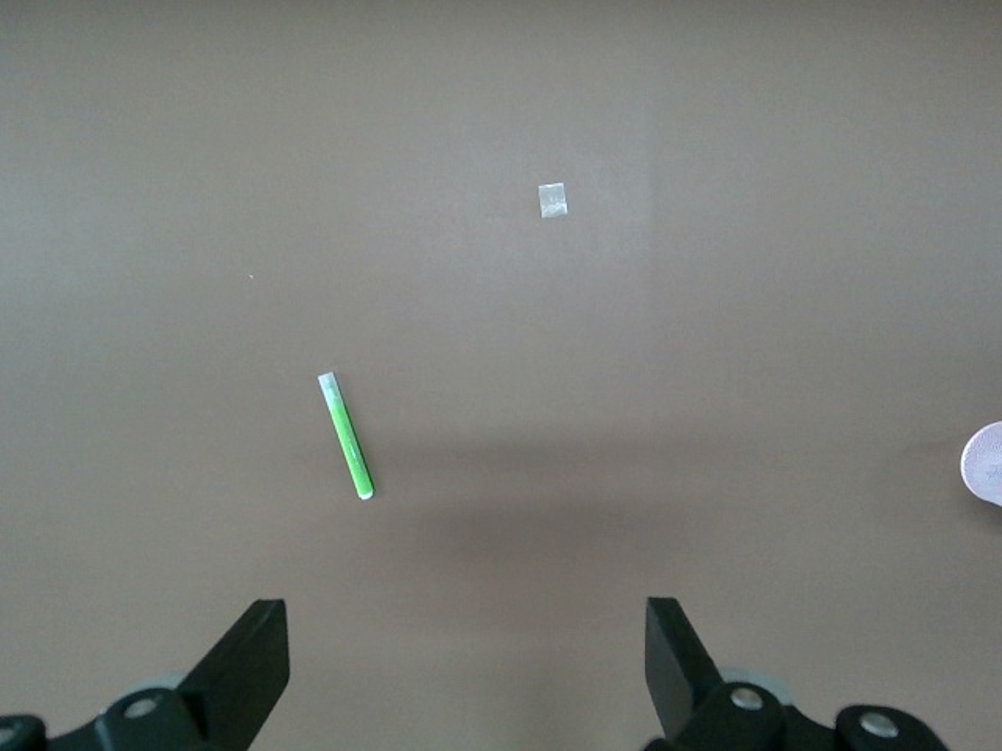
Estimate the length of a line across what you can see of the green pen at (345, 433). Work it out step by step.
Physical size: about 13.1 cm
Edge pixels: (325, 374), (368, 498)
Size in the image = sqrt((368 - 325)^2 + (498 - 374)^2) = 131 px
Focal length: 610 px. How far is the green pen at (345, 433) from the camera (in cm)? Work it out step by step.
Depth = focal length * physical size / size in the image = 610 * 13.1 / 131 = 61.0 cm
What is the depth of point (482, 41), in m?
0.54
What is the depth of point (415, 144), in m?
0.56
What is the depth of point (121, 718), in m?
0.10
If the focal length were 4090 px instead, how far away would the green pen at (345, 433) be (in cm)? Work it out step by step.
Depth = focal length * physical size / size in the image = 4090 * 13.1 / 131 = 409.0 cm
